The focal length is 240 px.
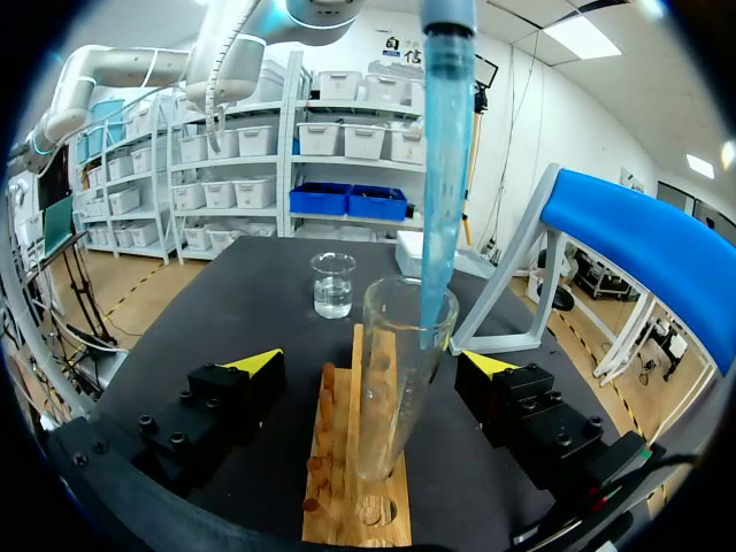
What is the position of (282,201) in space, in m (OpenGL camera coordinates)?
(-0.680, 0.502, -1.684)

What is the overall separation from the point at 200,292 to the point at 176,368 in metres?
0.183

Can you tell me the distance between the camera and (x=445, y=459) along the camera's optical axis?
0.174m

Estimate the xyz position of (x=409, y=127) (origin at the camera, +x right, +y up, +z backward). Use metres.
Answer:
(0.248, 0.953, -1.424)

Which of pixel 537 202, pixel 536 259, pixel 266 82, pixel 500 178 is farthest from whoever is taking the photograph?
pixel 536 259

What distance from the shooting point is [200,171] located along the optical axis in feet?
6.223

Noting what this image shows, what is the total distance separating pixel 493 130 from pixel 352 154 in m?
1.522

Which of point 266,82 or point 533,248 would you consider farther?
point 533,248

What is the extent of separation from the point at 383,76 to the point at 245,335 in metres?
1.766

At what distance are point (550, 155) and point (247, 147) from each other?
9.989 ft

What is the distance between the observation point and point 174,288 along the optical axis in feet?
5.005

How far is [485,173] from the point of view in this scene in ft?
6.906

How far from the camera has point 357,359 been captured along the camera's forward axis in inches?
7.28

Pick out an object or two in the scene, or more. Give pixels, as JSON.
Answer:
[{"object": "clear test tube", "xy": [397, 381]}, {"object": "rack", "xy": [346, 506]}]

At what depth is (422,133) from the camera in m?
1.400

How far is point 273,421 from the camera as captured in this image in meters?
0.195

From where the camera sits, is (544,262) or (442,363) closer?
(442,363)

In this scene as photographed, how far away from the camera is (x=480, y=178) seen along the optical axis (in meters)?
2.132
